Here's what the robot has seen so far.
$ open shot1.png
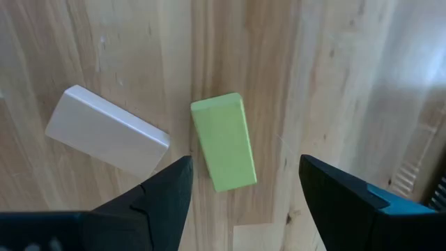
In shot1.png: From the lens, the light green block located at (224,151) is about 13.8 cm away.
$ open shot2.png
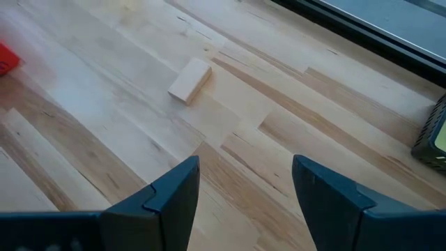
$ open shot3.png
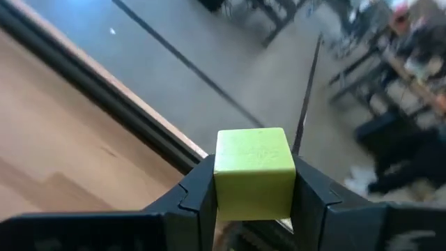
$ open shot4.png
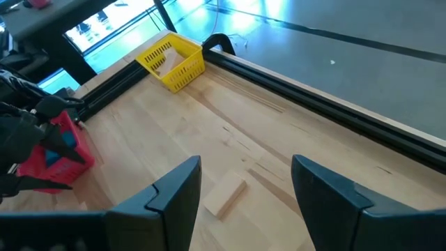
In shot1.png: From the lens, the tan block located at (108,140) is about 13.5 cm away.
